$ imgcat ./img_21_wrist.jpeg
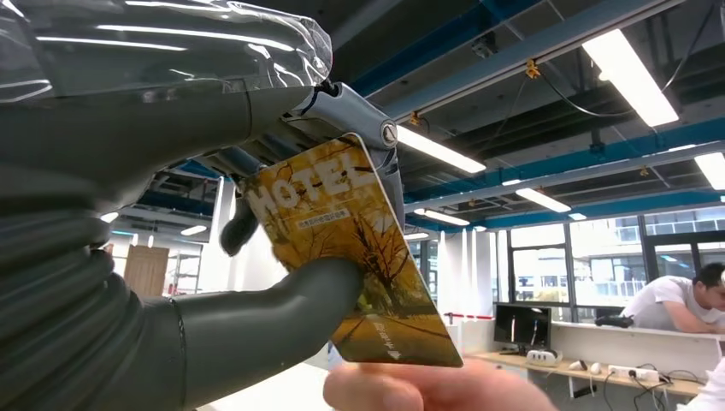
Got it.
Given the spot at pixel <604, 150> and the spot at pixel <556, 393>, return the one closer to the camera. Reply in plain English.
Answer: The spot at pixel <556, 393> is in front.
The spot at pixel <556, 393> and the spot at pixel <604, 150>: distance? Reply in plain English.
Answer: I get 2.74 m.
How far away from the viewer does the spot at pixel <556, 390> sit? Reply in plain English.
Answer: The depth is 2.23 m.
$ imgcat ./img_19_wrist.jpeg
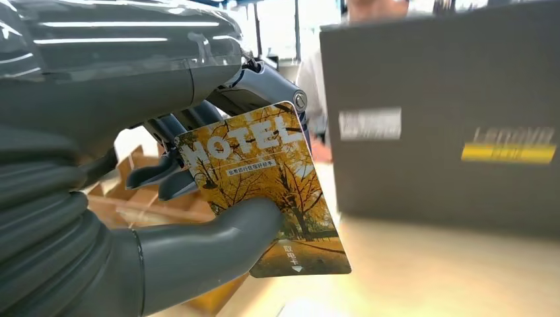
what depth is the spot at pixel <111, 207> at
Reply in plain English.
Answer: Maybe 0.30 m.
